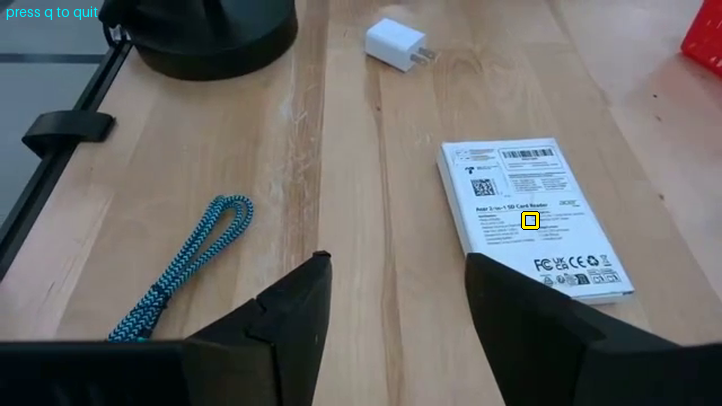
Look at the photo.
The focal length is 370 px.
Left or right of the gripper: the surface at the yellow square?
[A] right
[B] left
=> A
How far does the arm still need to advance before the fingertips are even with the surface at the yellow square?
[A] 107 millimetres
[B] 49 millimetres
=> A
